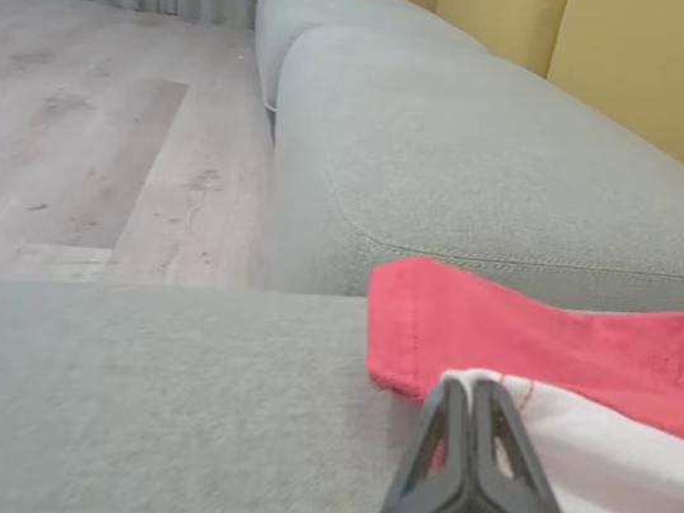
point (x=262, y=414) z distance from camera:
21.9 cm.
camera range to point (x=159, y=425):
21.0 cm.
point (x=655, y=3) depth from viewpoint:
108.1 cm.
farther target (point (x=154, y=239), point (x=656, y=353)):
Point (x=154, y=239).
